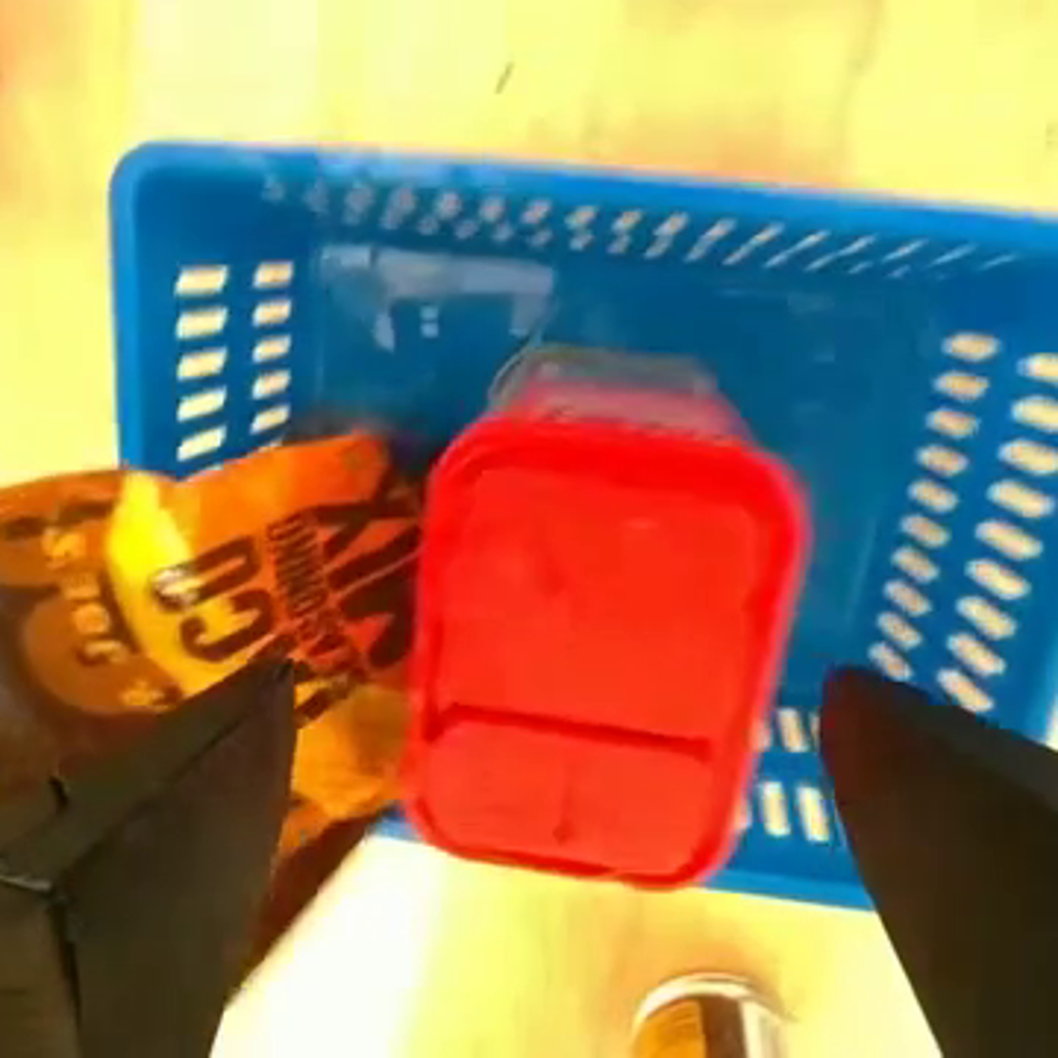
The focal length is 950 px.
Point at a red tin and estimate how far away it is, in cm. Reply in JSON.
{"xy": [603, 648], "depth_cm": 12.4}
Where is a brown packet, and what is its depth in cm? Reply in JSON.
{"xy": [210, 601], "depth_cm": 13.7}
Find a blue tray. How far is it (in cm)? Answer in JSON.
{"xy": [988, 351], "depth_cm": 16.5}
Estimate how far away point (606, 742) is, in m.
0.128
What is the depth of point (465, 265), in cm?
19.1
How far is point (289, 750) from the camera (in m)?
0.103
